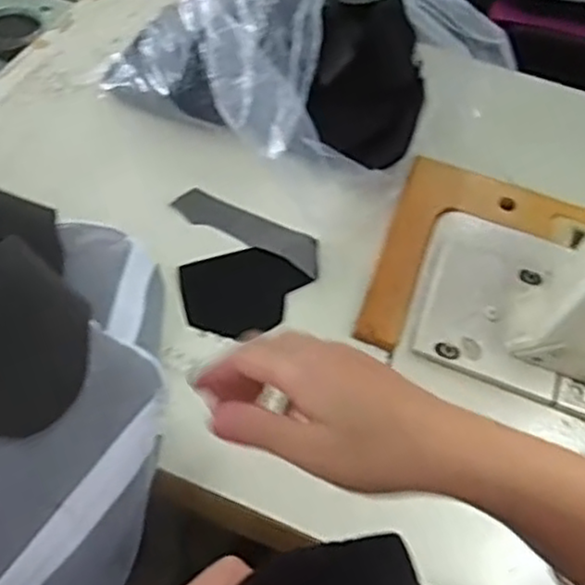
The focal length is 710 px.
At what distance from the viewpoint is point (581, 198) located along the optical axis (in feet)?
2.12

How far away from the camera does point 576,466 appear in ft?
1.09

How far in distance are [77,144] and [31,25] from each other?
0.26 meters

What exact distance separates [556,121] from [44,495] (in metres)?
0.51

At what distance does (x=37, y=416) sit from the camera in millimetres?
405

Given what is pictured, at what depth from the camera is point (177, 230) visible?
0.57 metres

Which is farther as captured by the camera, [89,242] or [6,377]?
[89,242]

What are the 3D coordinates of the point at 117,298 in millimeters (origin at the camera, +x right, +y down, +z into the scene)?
(-123, 3, 487)

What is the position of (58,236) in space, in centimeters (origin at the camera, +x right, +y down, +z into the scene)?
(-17.0, -4.1, 50.1)

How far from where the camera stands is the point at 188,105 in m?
0.61

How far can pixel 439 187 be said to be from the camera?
605mm

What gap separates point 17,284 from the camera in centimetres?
41.2

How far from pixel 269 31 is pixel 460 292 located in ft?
0.83

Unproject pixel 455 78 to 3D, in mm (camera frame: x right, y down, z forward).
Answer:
(152, -201, 653)

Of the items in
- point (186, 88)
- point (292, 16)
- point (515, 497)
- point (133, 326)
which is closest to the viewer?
point (515, 497)

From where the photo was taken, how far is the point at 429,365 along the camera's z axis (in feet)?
1.71

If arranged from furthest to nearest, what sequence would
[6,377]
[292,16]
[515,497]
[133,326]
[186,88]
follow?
[186,88] > [292,16] > [133,326] > [6,377] > [515,497]

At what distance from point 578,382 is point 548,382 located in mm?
22

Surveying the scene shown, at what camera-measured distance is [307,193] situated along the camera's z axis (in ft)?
1.90

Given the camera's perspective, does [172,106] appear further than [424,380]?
Yes

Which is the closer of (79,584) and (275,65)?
(79,584)

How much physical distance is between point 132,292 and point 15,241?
10.1cm

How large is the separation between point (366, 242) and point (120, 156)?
228 mm
